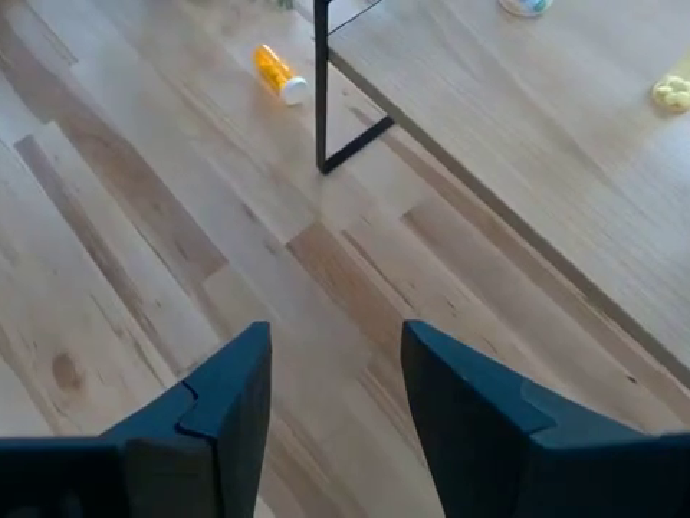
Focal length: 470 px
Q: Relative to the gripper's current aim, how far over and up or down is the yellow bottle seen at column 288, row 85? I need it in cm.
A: About 2.2 centimetres to the left and 5.6 centimetres up.
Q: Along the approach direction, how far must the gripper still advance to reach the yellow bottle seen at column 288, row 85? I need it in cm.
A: The yellow bottle seen at column 288, row 85: 37.7 centimetres.
